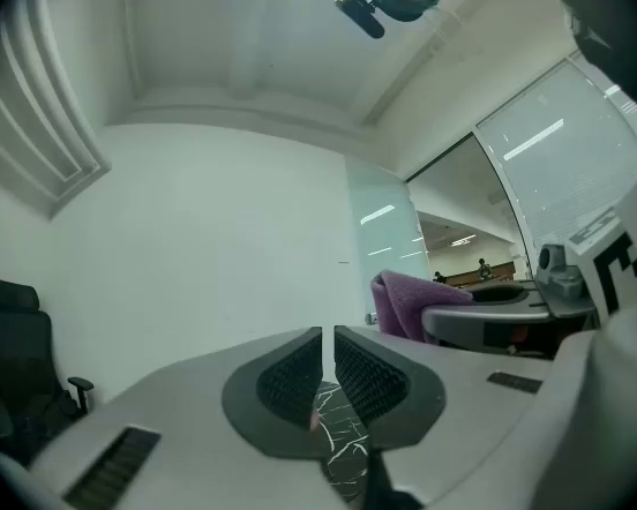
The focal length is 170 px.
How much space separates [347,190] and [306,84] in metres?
1.491

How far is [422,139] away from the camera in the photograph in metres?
1.532

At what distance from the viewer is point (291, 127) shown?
57.35 inches

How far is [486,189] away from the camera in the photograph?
2514 millimetres

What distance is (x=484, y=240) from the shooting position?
3267 millimetres

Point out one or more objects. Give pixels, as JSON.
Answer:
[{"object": "cloth", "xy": [404, 305]}]

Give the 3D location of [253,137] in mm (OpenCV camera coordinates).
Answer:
(-540, -943, 1201)

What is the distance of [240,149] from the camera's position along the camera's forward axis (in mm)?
1136

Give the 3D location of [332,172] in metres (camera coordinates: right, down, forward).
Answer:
(0.122, -0.719, 1.414)

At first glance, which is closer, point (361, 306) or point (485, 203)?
point (361, 306)

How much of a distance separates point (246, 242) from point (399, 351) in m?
1.084

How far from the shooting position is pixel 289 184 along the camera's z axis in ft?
4.046

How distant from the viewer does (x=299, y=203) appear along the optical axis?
4.031 feet

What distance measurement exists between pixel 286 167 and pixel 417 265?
56.98 inches

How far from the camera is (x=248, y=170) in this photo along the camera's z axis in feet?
3.707

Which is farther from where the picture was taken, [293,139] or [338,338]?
[293,139]

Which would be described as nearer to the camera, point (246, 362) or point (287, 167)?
point (246, 362)

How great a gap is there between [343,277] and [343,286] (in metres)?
0.066
